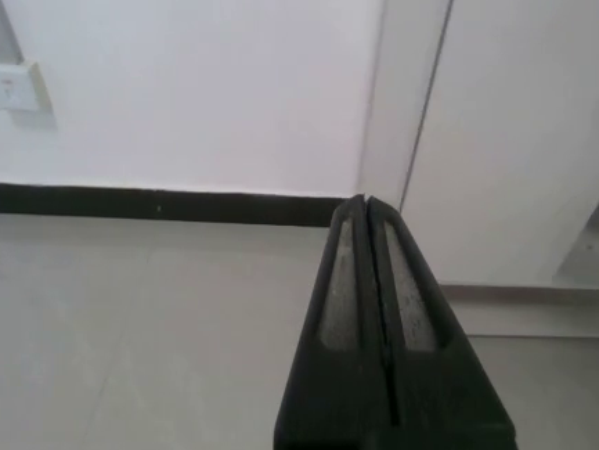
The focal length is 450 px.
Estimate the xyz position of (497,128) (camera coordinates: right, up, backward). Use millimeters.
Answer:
(183, 90, -407)

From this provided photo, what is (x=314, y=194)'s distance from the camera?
73.4 centimetres

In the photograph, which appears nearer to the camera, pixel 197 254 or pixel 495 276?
pixel 495 276

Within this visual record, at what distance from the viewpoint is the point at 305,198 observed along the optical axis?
734 mm

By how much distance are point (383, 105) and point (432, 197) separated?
0.455 feet

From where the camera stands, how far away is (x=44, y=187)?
28.33 inches

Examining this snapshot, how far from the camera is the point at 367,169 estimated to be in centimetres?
65.6

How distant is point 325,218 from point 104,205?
352mm

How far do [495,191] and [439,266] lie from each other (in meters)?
0.116

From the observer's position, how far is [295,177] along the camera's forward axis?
715mm

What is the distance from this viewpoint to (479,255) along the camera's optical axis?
0.515 metres

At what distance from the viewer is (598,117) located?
0.398m

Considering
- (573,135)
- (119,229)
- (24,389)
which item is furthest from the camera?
(119,229)

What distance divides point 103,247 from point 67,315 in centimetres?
12.4

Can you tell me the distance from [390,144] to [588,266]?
1.083ft

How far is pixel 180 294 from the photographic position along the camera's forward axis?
66.3 cm

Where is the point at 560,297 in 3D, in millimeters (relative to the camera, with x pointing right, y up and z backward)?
(398, -109, -660)

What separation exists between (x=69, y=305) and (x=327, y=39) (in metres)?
0.498

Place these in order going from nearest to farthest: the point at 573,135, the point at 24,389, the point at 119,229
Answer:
the point at 573,135
the point at 24,389
the point at 119,229

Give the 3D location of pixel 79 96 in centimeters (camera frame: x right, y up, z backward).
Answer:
(-29.7, 17.5, -63.5)

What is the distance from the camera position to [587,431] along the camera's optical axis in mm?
545

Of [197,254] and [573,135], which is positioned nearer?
[573,135]
